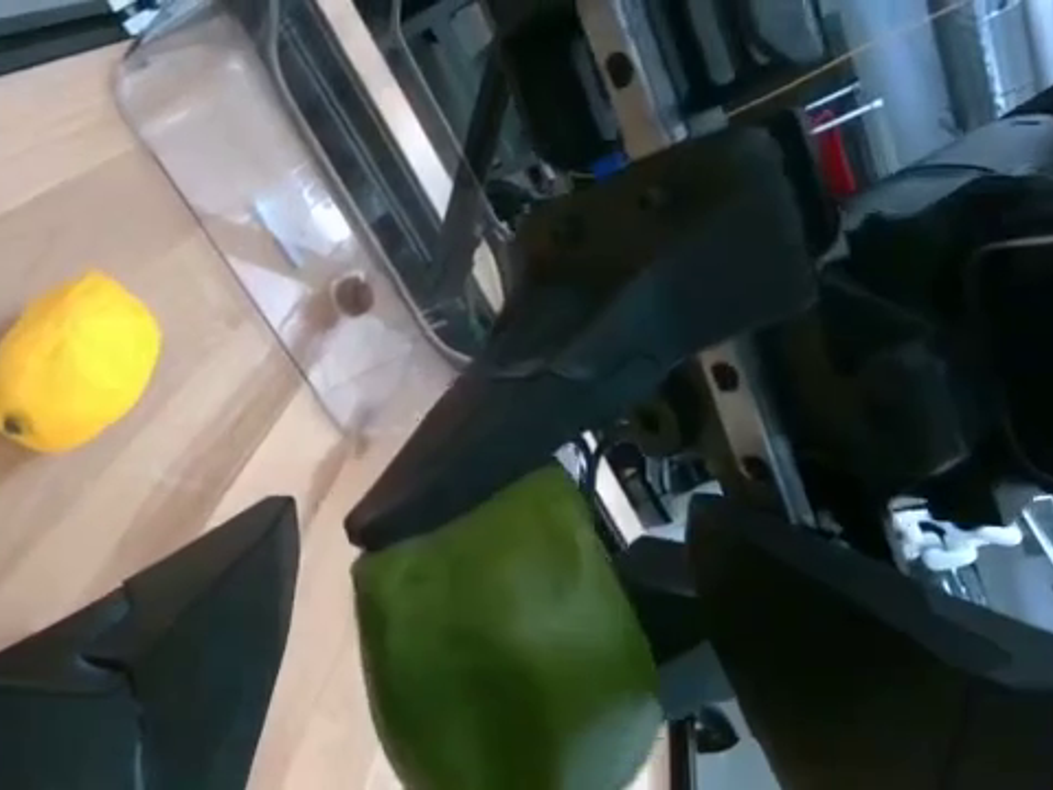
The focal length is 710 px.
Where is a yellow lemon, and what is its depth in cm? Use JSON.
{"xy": [75, 354], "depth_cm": 22.4}
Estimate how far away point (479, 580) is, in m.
0.087
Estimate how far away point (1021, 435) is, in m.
0.125
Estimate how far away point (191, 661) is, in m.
0.069
